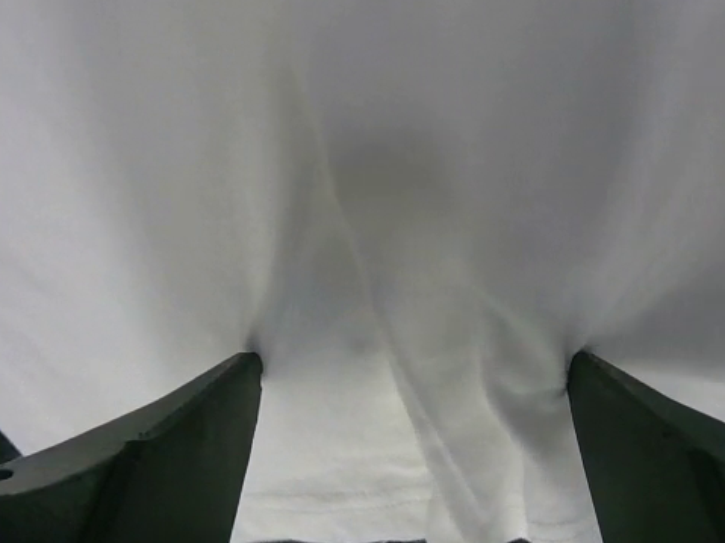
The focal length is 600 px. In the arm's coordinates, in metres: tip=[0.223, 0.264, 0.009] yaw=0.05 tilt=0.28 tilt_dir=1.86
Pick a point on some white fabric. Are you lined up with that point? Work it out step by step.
White fabric: pixel (415, 161)
Where the gripper would land: (412, 369)
Error right in the image ~ 0.002 m
Error up in the image ~ 0.057 m
Image right, in the arm's axes = (cos(yaw), sin(yaw)) = (cos(0.05), sin(0.05)) = (0.999, 0.050)
Image up, in the arm's axes = (-sin(yaw), cos(yaw)) = (-0.050, 0.999)
Move = error right * image right + error up * image up = 0.002 * (0.999, 0.050) + 0.057 * (-0.050, 0.999) = (-0.001, 0.057) m
New position = tip + move = (0.223, 0.264) + (-0.001, 0.057) = (0.222, 0.321) m
Length of the move = sqrt((-0.001)**2 + 0.057**2) = 0.057 m
Lined up (within 0.02 m)? 0.057 >= 0.02, so no
